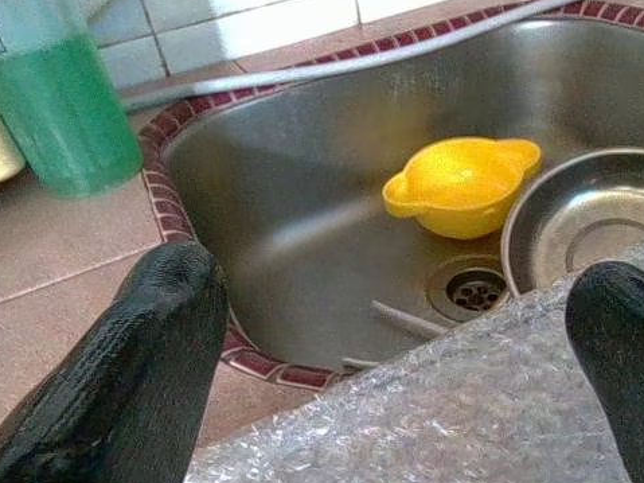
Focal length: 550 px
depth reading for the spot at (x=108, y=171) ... 0.32m
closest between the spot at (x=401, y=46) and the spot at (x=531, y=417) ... The spot at (x=531, y=417)
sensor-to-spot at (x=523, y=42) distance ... 0.50m
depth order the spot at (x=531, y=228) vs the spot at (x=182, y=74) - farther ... The spot at (x=182, y=74)
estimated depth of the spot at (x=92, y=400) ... 0.06m
